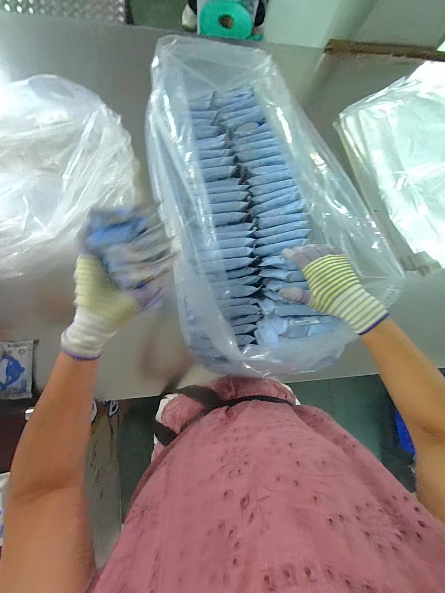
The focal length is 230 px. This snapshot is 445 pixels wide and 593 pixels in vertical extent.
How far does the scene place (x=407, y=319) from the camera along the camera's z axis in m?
0.781

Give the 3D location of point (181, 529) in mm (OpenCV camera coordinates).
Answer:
(-36, 202, 196)

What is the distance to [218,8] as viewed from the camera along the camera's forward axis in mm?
1042

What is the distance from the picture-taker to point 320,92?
906 mm

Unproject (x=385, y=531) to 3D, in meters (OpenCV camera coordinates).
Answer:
(0.134, 0.194, 0.186)

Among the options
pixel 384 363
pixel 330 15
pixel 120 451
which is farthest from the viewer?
pixel 330 15

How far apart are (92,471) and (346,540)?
60.8cm

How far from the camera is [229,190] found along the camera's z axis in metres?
0.463

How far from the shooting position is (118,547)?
195 millimetres

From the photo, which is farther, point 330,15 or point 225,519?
point 330,15

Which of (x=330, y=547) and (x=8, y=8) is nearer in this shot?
(x=330, y=547)

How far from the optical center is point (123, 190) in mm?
627

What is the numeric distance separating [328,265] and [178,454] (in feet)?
1.140

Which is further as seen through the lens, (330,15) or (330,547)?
(330,15)

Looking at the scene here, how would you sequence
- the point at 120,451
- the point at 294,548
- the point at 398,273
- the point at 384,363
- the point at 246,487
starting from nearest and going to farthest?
the point at 294,548 → the point at 246,487 → the point at 384,363 → the point at 398,273 → the point at 120,451

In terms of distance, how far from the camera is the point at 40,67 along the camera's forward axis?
91.7cm

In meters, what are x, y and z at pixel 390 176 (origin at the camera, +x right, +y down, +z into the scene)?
(0.541, -0.387, 0.729)

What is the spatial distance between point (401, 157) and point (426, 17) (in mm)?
397

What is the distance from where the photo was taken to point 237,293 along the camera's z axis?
0.433m

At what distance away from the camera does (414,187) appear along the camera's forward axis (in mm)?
735

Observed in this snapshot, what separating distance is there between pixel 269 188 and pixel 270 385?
428mm

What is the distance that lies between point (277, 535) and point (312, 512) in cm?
3.8

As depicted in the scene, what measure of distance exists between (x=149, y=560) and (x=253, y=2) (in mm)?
1997
